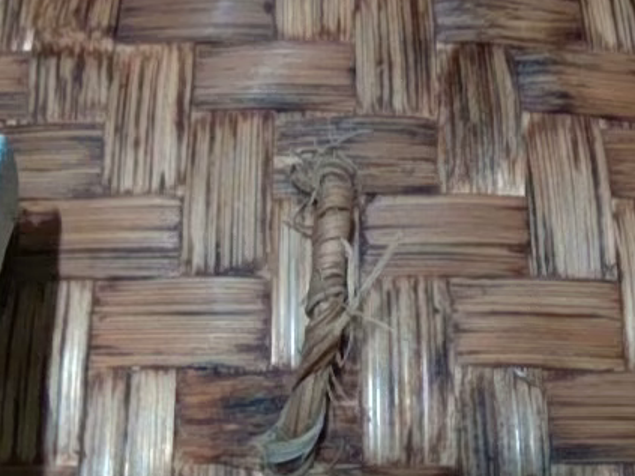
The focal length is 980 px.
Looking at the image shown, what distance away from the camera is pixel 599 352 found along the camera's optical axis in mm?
145

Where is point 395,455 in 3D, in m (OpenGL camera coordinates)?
(0.011, -0.031, -0.139)

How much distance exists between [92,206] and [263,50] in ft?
0.127

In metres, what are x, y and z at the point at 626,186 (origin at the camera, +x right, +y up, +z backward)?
(0.049, 0.008, -0.155)

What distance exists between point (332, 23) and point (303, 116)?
0.062 feet

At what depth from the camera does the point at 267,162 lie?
6.13 inches

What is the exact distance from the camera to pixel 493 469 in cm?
13.8

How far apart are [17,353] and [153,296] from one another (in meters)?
0.022

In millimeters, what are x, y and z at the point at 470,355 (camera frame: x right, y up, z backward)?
(22, -17, -144)

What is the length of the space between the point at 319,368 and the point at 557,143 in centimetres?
5.3

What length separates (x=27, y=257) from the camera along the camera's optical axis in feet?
0.492

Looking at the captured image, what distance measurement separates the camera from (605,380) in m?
0.143

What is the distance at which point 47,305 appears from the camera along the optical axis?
147mm

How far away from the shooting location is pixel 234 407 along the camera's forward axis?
14.1 cm

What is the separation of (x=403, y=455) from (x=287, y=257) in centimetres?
3.4

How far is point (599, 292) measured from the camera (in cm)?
14.8

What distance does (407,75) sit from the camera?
0.531 feet
